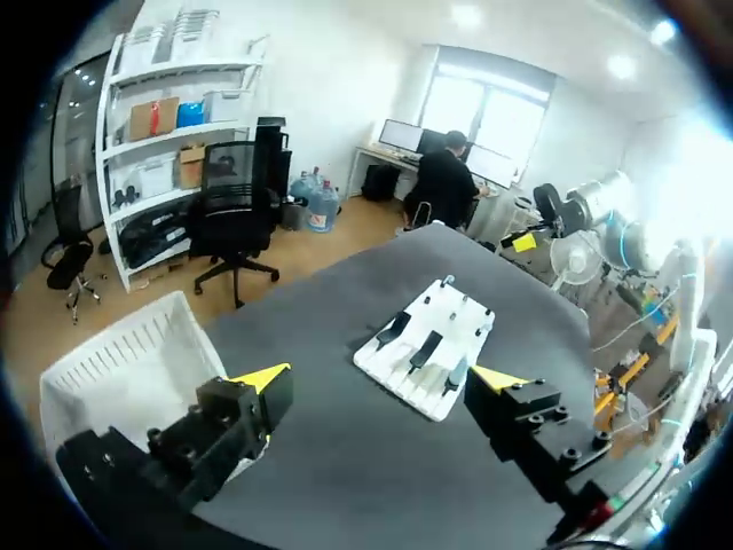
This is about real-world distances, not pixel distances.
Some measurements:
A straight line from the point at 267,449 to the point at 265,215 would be 143.6cm long.
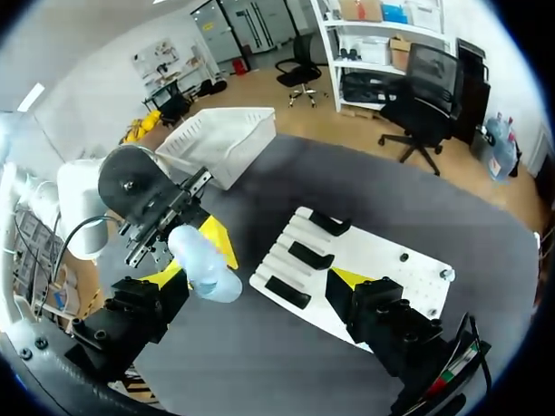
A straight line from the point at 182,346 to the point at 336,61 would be 203.8cm long.
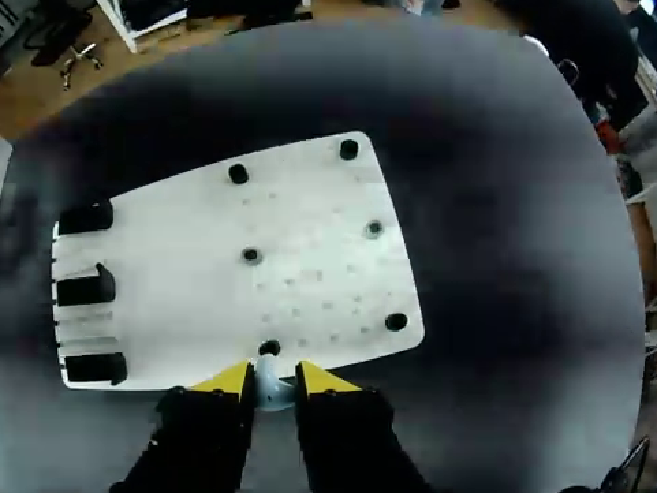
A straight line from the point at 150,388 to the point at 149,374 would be 1.1cm long.
